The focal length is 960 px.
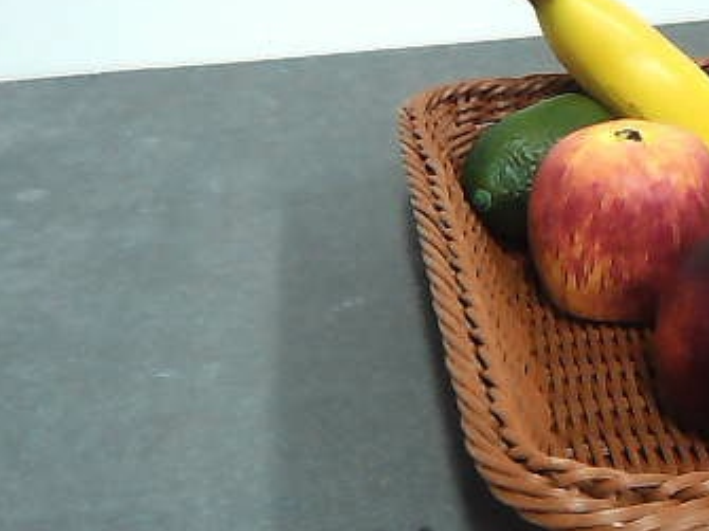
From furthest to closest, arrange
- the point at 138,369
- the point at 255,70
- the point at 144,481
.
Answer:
1. the point at 255,70
2. the point at 138,369
3. the point at 144,481

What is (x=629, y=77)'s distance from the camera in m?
0.397

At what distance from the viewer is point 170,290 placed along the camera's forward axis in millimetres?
426

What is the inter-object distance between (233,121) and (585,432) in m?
0.371

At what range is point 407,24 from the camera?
707 mm

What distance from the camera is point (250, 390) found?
0.356 metres

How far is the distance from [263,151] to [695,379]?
0.340 metres

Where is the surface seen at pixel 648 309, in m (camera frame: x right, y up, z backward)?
(0.105, -0.016, -0.339)

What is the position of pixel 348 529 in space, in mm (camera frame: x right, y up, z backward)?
(-2, -80, -288)

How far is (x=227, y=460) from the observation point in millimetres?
321

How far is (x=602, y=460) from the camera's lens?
290 mm

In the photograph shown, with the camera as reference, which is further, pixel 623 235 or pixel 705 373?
pixel 623 235

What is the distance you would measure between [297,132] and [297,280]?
0.184m

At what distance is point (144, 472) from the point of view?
31.9 cm

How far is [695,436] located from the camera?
0.295 metres

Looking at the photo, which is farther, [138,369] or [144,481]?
[138,369]

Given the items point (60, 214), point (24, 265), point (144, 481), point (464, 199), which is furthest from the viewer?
point (60, 214)

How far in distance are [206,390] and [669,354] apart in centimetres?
16.9

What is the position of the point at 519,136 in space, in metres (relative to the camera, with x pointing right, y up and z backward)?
(0.068, 0.053, -0.394)

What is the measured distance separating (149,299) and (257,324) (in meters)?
0.056

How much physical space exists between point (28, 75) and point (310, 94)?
0.213 metres

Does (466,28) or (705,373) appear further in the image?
(466,28)

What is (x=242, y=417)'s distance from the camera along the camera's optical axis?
1.118 ft
